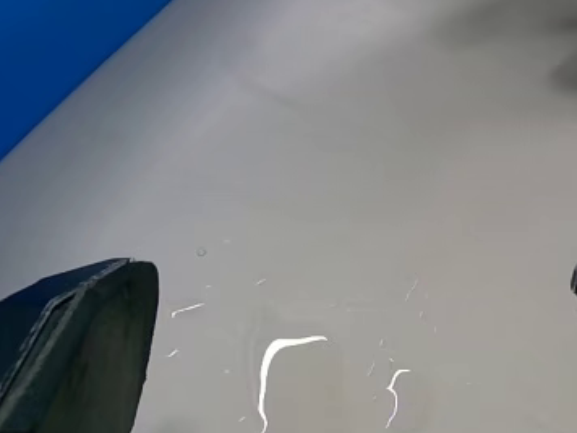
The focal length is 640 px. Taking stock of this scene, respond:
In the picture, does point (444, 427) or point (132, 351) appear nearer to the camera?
point (132, 351)

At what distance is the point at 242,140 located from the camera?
210 mm

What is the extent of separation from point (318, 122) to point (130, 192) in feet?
0.223

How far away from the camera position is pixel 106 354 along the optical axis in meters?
0.079

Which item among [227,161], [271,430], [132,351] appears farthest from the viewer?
[227,161]

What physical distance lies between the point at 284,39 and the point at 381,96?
44 mm

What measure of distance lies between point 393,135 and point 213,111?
6.1 cm

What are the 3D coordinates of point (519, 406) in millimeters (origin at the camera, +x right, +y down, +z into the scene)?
(58, 48, 154)

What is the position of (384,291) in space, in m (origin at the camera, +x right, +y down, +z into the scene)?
(0.027, 0.021, 0.175)

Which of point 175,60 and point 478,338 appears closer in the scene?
point 478,338

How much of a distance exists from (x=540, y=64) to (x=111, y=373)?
0.763 feet

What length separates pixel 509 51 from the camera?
26.2 cm

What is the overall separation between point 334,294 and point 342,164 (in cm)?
5.1

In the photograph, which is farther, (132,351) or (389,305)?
(389,305)

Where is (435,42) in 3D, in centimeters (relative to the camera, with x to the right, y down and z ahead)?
(6.0, -7.1, 25.9)

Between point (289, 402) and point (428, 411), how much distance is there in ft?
0.113

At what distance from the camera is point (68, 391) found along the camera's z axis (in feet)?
0.219

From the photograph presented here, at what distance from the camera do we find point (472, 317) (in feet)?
0.562

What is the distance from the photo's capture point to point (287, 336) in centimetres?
16.4

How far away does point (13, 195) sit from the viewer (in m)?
0.186

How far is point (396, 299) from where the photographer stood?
6.84 inches

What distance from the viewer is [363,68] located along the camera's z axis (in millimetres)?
243

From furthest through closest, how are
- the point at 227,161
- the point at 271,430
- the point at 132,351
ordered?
1. the point at 227,161
2. the point at 271,430
3. the point at 132,351
